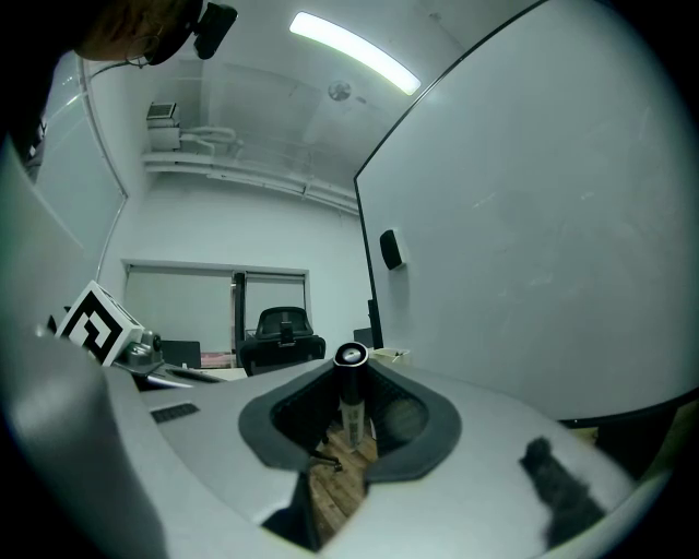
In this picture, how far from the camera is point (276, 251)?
73.7 in
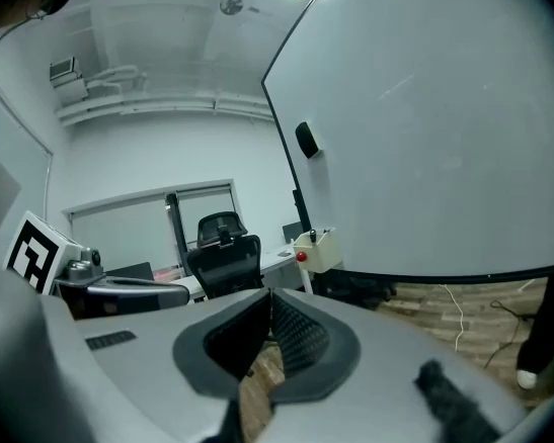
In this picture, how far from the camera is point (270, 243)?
84.1 in
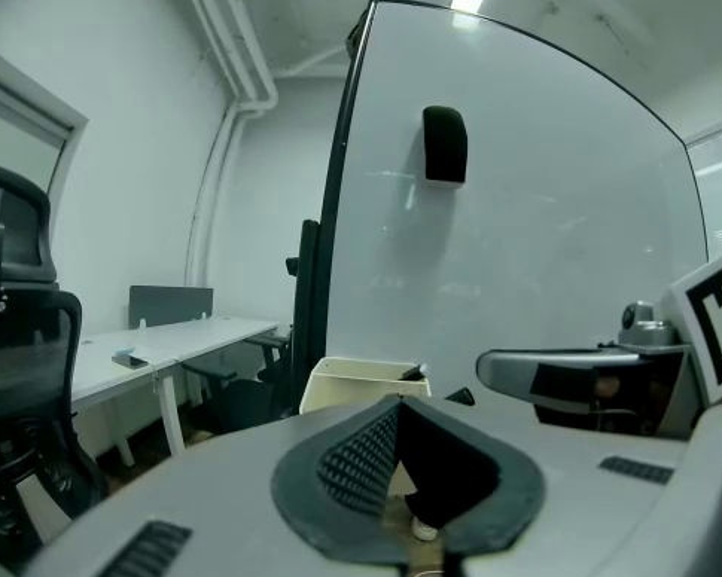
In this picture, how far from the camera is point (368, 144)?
10.8 in
